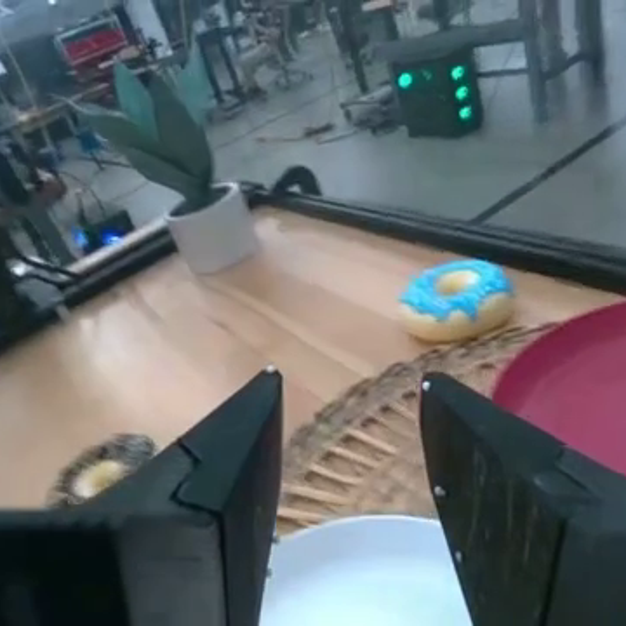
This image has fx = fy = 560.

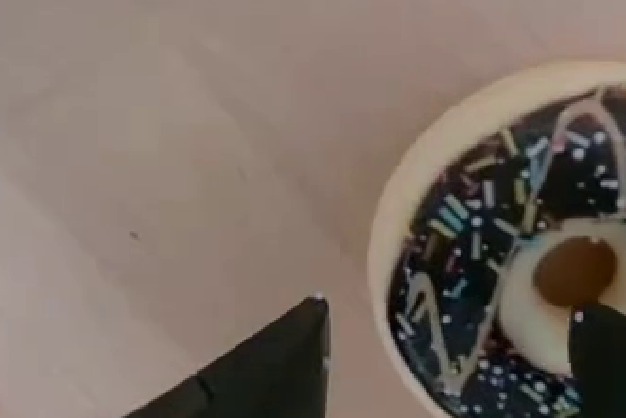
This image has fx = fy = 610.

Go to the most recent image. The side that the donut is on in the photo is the right.
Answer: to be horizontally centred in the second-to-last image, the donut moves left.
